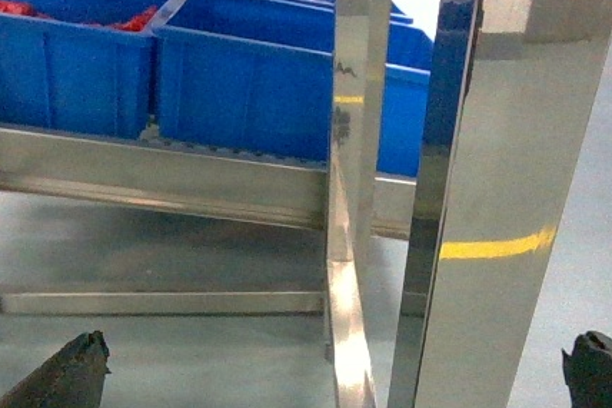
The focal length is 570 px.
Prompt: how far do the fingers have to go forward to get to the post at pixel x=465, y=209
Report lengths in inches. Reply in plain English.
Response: 3.3 inches or so.

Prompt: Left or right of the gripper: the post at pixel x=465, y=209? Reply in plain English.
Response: Looks like right.

